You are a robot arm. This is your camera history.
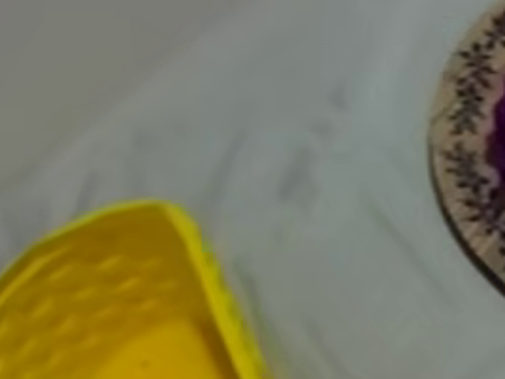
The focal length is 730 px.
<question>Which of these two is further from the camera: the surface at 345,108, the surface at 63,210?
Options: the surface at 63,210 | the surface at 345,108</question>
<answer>the surface at 63,210</answer>
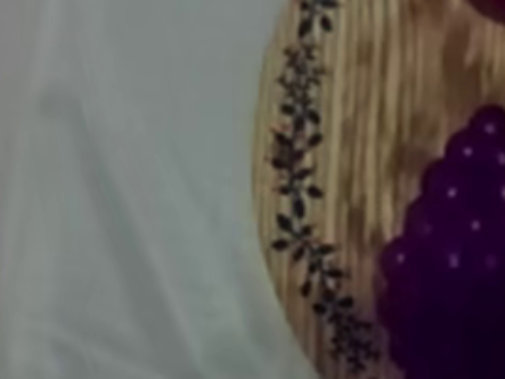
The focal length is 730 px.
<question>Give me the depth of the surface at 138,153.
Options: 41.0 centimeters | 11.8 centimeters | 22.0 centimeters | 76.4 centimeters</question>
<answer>41.0 centimeters</answer>
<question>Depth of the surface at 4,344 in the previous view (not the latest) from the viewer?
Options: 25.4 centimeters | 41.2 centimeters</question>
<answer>41.2 centimeters</answer>
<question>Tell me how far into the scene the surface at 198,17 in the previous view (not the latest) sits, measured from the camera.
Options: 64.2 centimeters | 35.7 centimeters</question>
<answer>64.2 centimeters</answer>
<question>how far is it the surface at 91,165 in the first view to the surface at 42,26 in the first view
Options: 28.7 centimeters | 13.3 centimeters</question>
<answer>13.3 centimeters</answer>
